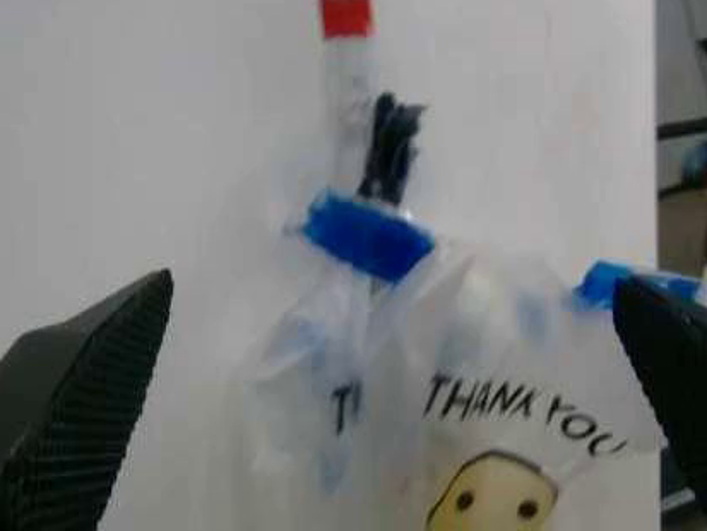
distance from camera to pixel 562,228 ... 0.612 m
true distance pixel 223,83 to pixel 649,480 ... 0.723 m
Euclidean distance pixel 40,190 to pixel 367,530 ... 0.275 m
sensor-to-pixel 243,321 distance ... 0.386 m
